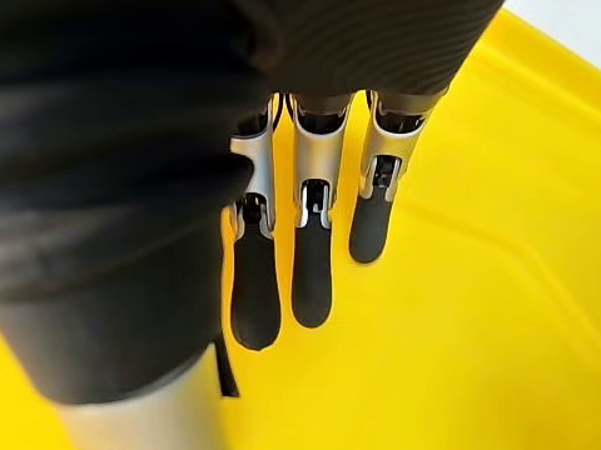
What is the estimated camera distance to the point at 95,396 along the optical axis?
0.057 m

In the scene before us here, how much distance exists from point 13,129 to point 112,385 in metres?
0.039

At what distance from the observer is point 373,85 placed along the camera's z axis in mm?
77

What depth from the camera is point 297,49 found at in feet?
0.200

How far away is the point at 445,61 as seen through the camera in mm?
73

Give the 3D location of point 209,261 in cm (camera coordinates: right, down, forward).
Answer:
(-1.5, 0.6, 6.2)

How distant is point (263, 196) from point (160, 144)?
78mm

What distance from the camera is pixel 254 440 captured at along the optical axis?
0.141 meters

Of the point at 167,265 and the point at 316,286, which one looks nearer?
the point at 167,265

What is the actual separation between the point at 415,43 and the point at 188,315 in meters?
0.060

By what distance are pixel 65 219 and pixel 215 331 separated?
0.108ft

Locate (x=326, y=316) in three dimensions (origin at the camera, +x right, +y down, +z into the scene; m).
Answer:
(0.009, 0.034, 0.141)

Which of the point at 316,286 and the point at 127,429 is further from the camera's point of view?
the point at 316,286

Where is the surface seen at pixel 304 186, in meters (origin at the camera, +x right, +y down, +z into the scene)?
(0.001, -0.013, 0.132)

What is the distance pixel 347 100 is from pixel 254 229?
51 millimetres

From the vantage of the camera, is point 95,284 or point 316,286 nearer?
point 95,284

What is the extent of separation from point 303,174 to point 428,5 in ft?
0.255

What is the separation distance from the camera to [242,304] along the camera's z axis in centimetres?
13.0

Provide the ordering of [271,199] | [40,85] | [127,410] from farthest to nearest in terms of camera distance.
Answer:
[271,199] → [127,410] → [40,85]

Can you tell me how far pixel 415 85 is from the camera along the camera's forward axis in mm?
79

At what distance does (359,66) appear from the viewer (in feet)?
0.226

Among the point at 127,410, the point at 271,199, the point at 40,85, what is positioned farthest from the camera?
the point at 271,199

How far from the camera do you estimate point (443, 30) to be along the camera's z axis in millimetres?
63
